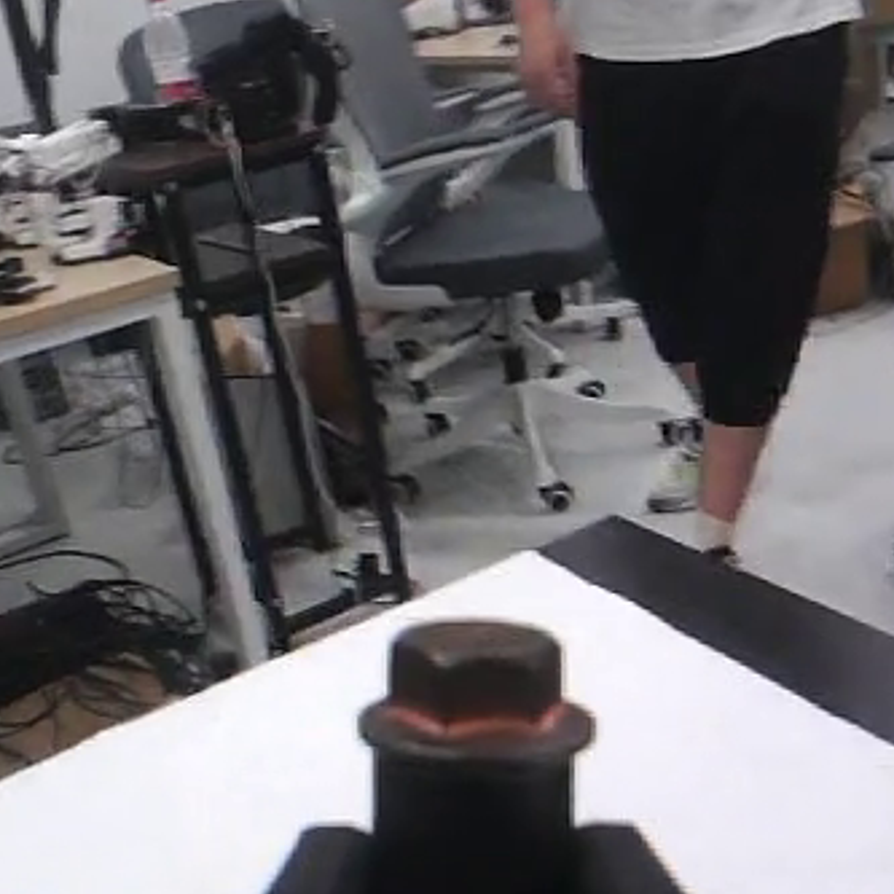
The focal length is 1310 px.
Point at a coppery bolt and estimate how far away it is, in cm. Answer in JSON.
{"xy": [457, 672], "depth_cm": 10.7}
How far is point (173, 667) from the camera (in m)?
2.056
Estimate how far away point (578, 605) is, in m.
0.799
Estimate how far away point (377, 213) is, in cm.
256.0
